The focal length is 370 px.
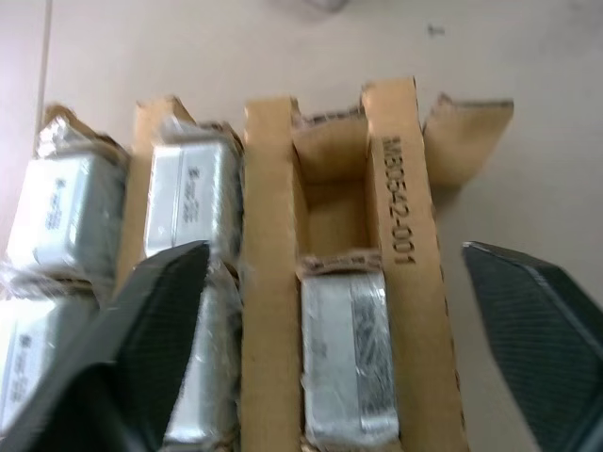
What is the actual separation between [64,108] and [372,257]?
0.419 feet

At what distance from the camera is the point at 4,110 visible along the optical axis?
7.29 inches

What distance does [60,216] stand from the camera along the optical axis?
117 mm

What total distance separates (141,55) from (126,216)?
0.104 m

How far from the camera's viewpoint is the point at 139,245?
0.124 m

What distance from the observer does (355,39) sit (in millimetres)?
178

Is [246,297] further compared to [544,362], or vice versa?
[246,297]

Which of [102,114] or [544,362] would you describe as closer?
[544,362]

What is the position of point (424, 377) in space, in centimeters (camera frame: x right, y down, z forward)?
(3.3, 4.1, 10.0)

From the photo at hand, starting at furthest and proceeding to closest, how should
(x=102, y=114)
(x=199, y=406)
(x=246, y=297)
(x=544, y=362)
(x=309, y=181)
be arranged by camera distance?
(x=102, y=114)
(x=309, y=181)
(x=246, y=297)
(x=199, y=406)
(x=544, y=362)

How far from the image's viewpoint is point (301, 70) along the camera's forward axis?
175 mm

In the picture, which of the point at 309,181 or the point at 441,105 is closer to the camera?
the point at 441,105

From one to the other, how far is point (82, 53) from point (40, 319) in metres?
0.152

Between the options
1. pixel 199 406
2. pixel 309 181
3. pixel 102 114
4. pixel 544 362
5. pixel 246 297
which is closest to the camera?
pixel 544 362

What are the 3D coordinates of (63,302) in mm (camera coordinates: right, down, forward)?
(-71, 23, 110)

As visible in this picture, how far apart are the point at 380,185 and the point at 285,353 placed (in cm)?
6.1

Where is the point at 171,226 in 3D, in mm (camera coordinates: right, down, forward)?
(-38, 0, 110)

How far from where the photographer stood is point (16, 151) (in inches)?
6.94

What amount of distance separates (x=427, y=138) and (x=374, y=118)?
0.064 ft

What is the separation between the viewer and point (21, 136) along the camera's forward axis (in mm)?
179

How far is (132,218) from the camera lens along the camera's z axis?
0.129 metres

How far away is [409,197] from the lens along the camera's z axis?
11.8cm
